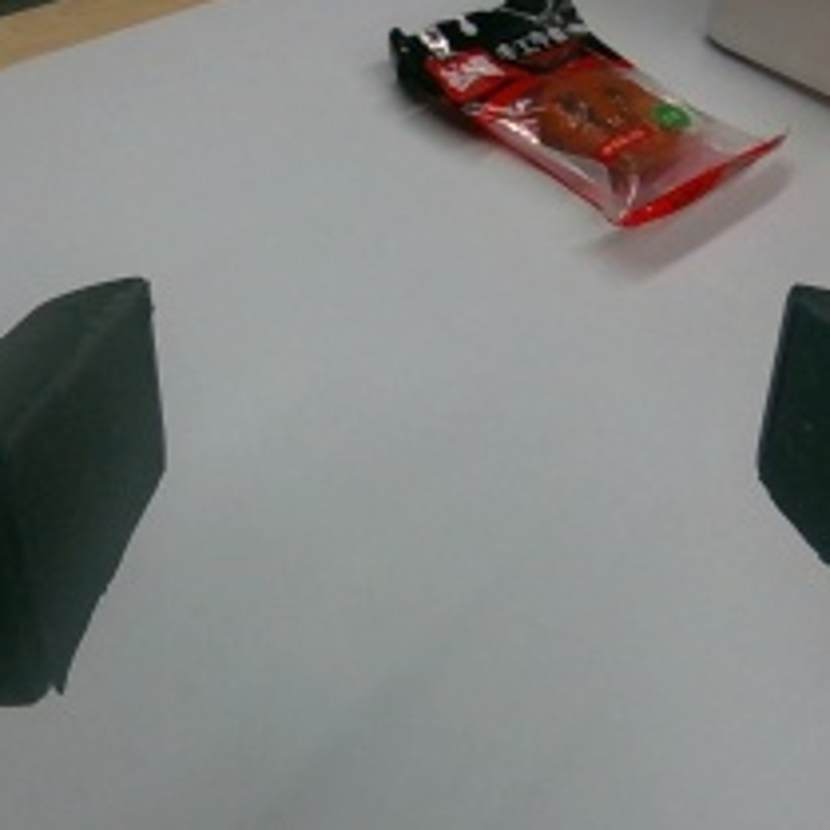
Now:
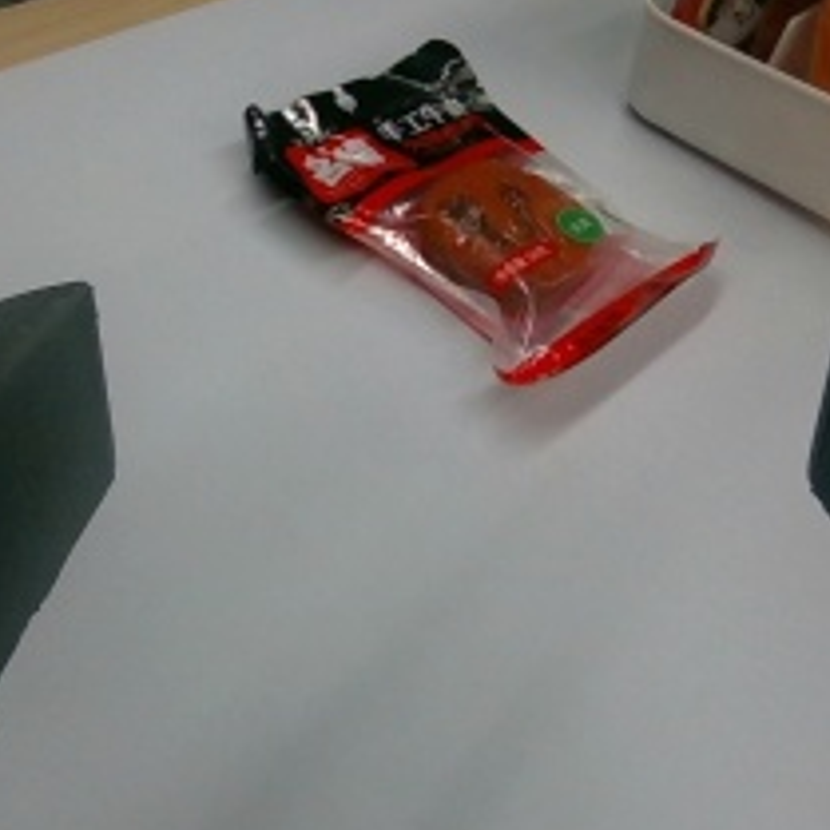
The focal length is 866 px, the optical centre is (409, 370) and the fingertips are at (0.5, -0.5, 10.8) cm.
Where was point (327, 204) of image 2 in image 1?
[461, 102]
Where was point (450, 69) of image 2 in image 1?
[554, 2]
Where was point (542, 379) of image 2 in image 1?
[645, 224]
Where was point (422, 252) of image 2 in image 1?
[541, 136]
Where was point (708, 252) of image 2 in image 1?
[779, 142]
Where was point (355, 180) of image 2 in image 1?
[482, 86]
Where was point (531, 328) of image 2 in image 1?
[634, 192]
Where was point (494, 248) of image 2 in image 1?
[600, 130]
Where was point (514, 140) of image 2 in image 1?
[610, 59]
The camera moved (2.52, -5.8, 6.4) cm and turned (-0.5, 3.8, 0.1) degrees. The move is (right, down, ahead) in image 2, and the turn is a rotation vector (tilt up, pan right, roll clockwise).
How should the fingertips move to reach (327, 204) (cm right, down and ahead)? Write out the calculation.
Match in image 1: (461, 102)
Lens distortion: small
Without the rotation = (461, 102) rotated by (0.5, -3.8, -0.1) degrees = (403, 94)
Parallax in y = 94 − 204 = -110 px
Pixels from centre = 94 − 370 = -276 px
Depth = (focal length × move down − pixels from centre × move ahead) ÷ parallax = (866 × (-5.8) − (-276) × 6.4) ÷ (-110) = (-5022.8 − (-1766.4)) ÷ (-110) = -3256.4 ÷ (-110) = 29.6 cm
Right of the camera = (x − centre x) × depth ÷ focal length = (327 − 409) × 29.6 ÷ 866 = -2.8 cm
Down from the camera = (y − centre y) × depth ÷ focal length = (204 − 370) × 29.6 ÷ 866 = -5.7 cm
Offset = (right, down, depth) − fingertips = (-2.8, -5.7, 29.6) − (0.5, -0.5, 10.8) = (-3.3, -5.2, 18.8) cm
Between the fingers? no
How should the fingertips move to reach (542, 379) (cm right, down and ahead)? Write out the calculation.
Match in image 1: (645, 224)
Lens distortion: small
Without the rotation = (645, 224) rotated by (0.5, -3.8, -0.1) degrees = (584, 218)
Parallax in y = 218 − 379 = -161 px
Pixels from centre = 218 − 370 = -152 px
Depth = (focal length × move down − pixels from centre × move ahead) ÷ parallax = (866 × (-5.8) − (-152) × 6.4) ÷ (-161) = (-5022.8 − (-972.8)) ÷ (-161) = -4050 ÷ (-161) = 25.2 cm
Right of the camera = (x − centre x) × depth ÷ focal length = (542 − 409) × 25.2 ÷ 866 = 3.9 cm
Down from the camera = (y − centre y) × depth ÷ focal length = (379 − 370) × 25.2 ÷ 866 = 0.3 cm
Offset = (right, down, depth) − fingertips = (3.9, 0.3, 25.2) − (0.5, -0.5, 10.8) = (3.4, 0.8, 14.4) cm
Between the fingers? no
